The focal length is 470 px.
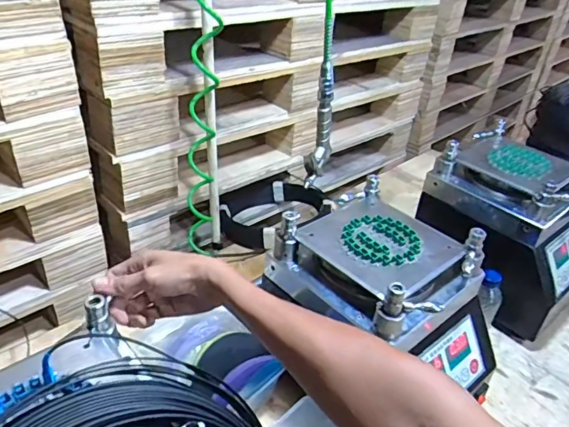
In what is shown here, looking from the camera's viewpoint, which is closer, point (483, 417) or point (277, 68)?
point (483, 417)

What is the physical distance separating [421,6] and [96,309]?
1.216 metres

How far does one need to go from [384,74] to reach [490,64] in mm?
625

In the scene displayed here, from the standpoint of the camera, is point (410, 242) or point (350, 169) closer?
point (410, 242)

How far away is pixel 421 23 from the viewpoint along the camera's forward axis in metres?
1.323

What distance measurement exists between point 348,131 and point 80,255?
36.21 inches

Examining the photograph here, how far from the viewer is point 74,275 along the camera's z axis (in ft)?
3.120

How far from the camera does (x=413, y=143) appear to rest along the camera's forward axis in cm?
162.6

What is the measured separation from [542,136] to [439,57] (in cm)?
53.9

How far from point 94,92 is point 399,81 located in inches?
36.41

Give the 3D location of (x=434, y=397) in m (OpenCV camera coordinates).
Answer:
(0.104, 0.128, 0.332)

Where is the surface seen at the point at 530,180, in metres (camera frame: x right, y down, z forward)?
(0.430, -0.058, 0.833)

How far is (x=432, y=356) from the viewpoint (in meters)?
0.620

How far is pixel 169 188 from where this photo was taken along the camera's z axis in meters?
0.985

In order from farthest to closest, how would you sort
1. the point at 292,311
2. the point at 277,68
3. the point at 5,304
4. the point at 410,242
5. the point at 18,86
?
1. the point at 277,68
2. the point at 5,304
3. the point at 18,86
4. the point at 410,242
5. the point at 292,311

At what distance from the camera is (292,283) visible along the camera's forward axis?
2.117ft

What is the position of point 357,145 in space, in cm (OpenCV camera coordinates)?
(23.9, -22.0, 154.3)

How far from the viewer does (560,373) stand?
83.1 cm

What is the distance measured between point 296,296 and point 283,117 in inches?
23.41

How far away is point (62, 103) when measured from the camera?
0.774m

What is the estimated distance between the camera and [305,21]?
1.004 meters

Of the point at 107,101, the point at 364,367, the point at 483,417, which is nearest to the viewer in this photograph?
the point at 483,417
